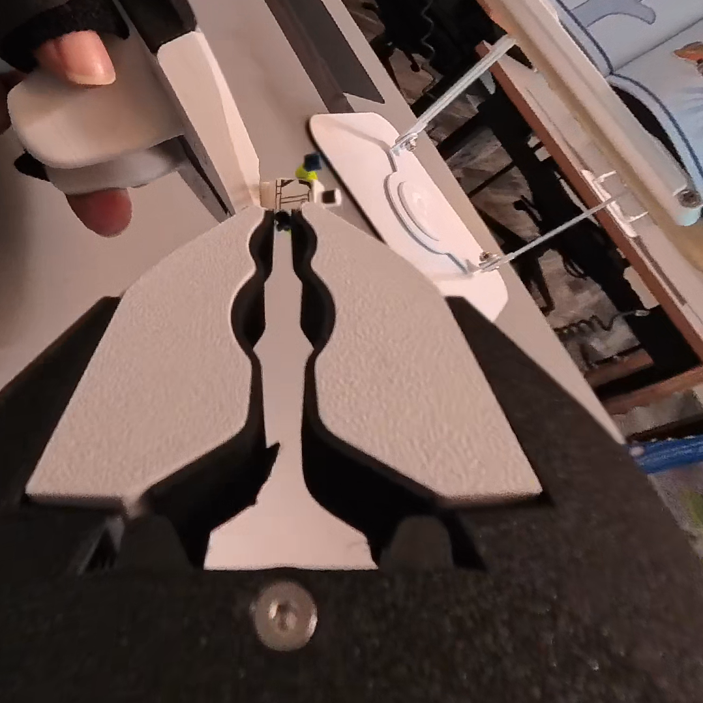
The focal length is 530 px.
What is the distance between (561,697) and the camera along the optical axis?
0.054 meters

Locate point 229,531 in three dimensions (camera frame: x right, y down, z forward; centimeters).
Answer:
(-4.9, 6.6, 21.4)

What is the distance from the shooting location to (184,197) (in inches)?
10.45

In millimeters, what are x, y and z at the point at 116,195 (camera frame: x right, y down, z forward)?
(-76, -50, 154)

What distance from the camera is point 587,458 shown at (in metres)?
0.077

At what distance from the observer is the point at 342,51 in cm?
53.7

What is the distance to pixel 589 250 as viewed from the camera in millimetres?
1692

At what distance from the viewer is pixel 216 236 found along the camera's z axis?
10.7 centimetres

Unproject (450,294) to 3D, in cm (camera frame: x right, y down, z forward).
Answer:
(7.8, -5.1, 44.1)

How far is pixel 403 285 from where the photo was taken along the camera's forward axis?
100mm

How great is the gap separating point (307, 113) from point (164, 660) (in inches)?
16.83

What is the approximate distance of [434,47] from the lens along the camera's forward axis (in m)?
1.722

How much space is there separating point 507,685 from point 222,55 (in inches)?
16.01

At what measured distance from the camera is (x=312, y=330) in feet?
0.351
